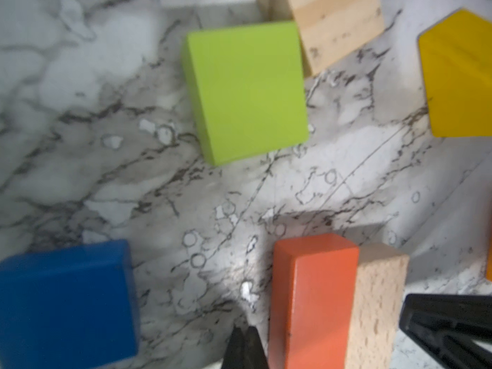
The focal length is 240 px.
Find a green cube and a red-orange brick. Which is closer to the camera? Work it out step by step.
Green cube: pixel (242, 64), depth ≈ 6.1 cm
Red-orange brick: pixel (315, 262), depth ≈ 8.3 cm
Compare the depths: 6.1 < 8.3
Answer: green cube
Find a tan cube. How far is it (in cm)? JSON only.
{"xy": [384, 262], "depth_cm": 9.6}
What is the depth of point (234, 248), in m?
0.088
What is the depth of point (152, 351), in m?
0.085
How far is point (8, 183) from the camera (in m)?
0.061
